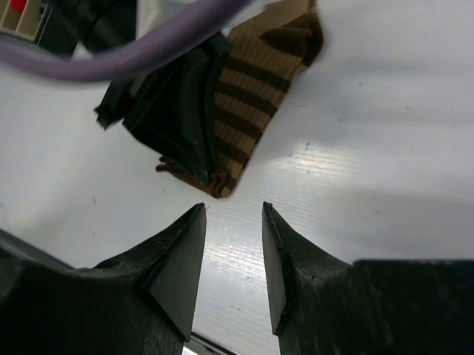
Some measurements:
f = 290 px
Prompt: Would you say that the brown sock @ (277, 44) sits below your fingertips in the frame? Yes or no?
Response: no

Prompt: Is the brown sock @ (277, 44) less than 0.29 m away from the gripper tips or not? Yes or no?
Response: yes

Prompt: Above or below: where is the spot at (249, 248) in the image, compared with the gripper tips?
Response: below

